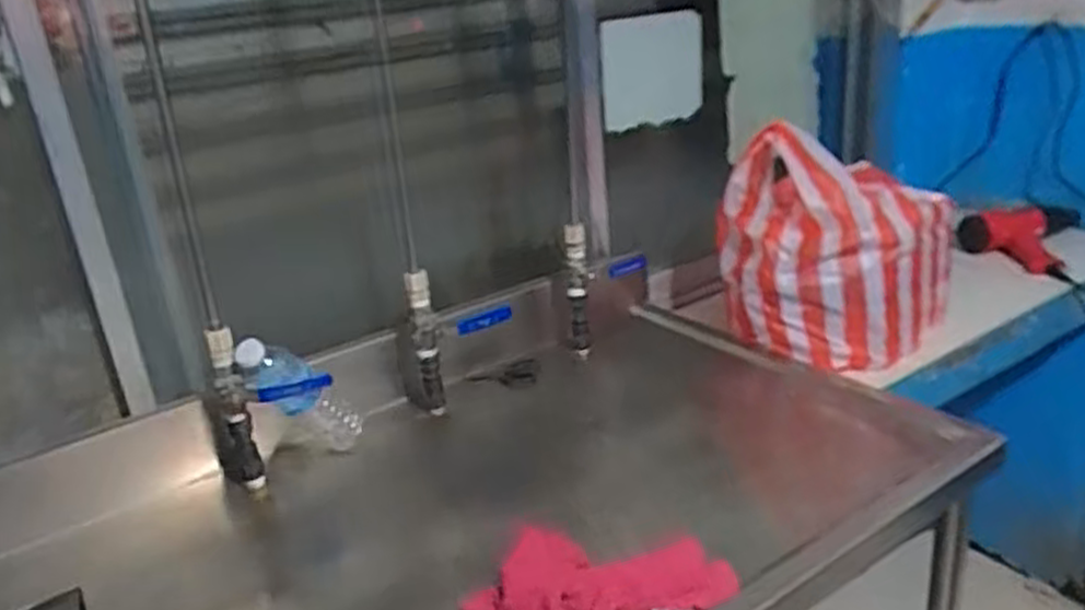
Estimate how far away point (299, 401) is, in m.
0.996
